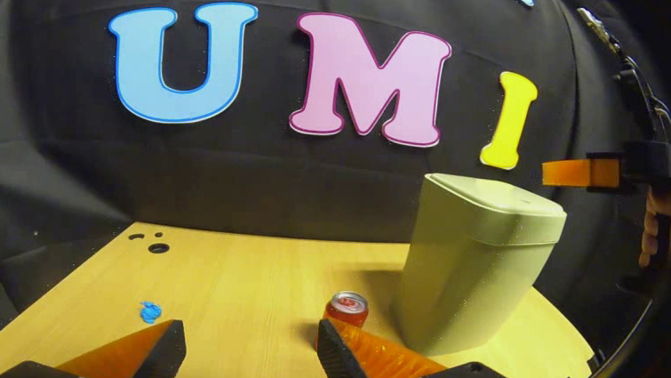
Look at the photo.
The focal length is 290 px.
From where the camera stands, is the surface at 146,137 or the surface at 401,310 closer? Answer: the surface at 401,310
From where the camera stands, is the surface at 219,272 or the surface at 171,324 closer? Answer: the surface at 171,324
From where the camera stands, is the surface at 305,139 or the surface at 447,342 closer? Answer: the surface at 447,342
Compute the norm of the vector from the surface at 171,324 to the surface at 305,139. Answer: 56.5 cm
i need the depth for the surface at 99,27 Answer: 40.3 cm
